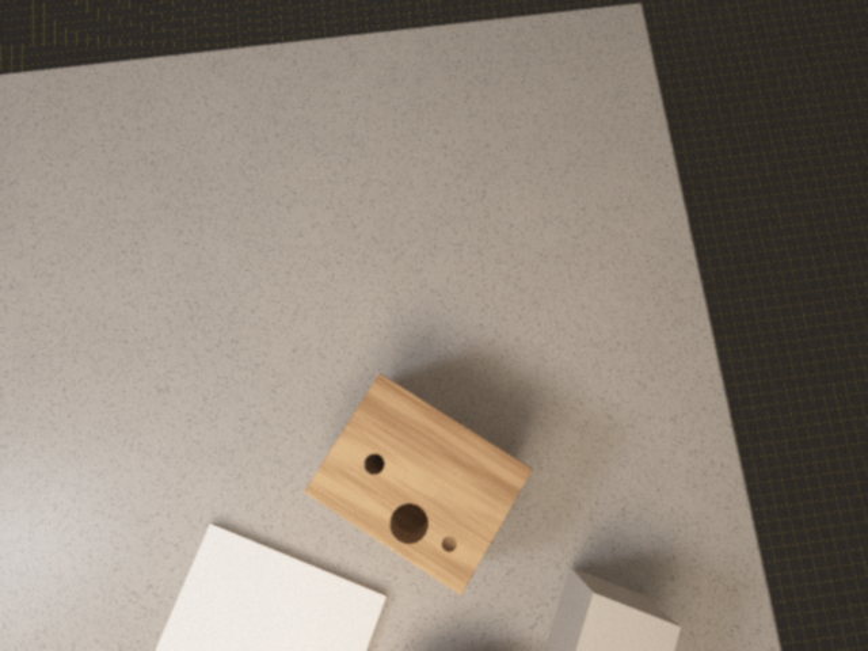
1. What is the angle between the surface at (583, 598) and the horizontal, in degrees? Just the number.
89
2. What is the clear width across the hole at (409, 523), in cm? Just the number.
2
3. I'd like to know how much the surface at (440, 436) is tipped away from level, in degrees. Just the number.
0
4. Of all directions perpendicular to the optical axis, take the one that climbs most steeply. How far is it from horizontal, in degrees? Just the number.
10
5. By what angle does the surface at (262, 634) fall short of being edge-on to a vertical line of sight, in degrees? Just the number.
90
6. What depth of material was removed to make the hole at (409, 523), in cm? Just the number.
3
